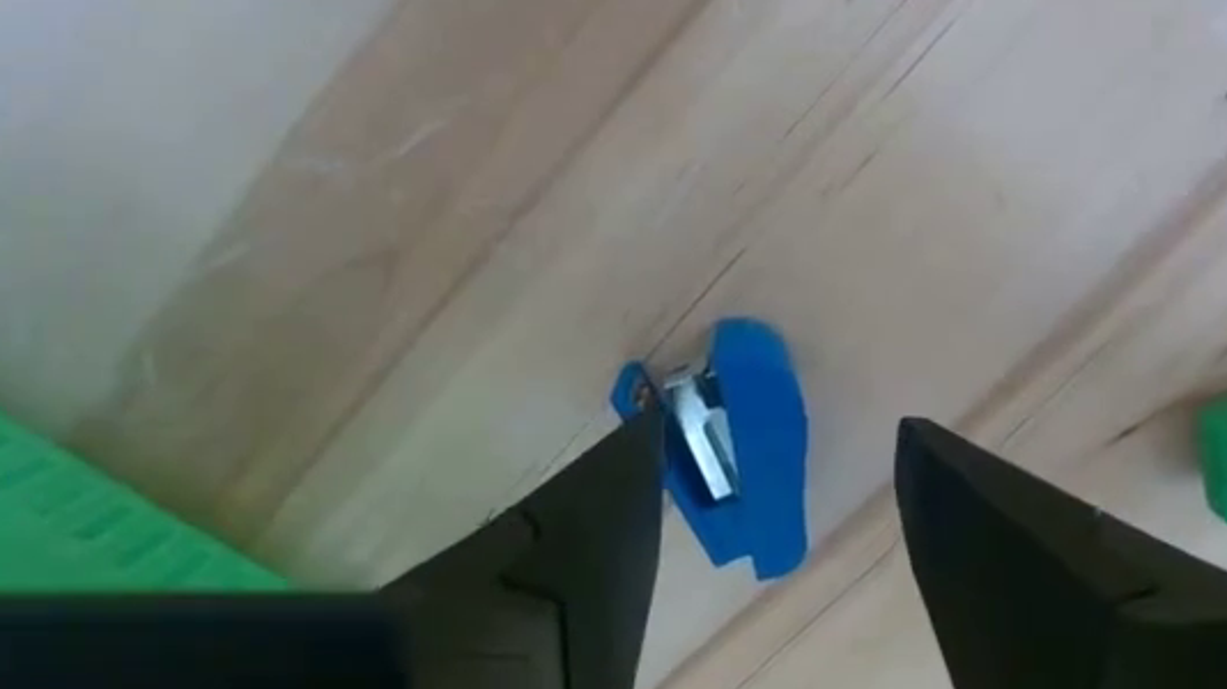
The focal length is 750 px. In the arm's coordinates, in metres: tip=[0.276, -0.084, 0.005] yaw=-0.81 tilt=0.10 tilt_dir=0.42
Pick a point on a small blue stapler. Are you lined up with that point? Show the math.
Small blue stapler: pixel (734, 448)
Going straight down, the gripper lands at: (779, 437)
Gap right in the picture: about -0.006 m
Gap up in the picture: about -0.002 m
Picture right, in the arm's axes = (cos(yaw), sin(yaw)) = (cos(-0.81), sin(-0.81)) = (0.689, -0.724)
Picture up, in the arm's axes = (-sin(yaw), cos(yaw)) = (0.724, 0.689)
Move = gap right * picture right + gap up * picture up = -0.006 * (0.689, -0.724) + (-0.002) * (0.724, 0.689) = (-0.006, 0.003) m
New position = tip + move = (0.276, -0.084) + (-0.006, 0.003) = (0.270, -0.081) m
Length of the move = sqrt((-0.006)^2 + 0.003^2) = 0.007 m
Lined up (within 0.02 m)? 0.007 < 0.02, so yes
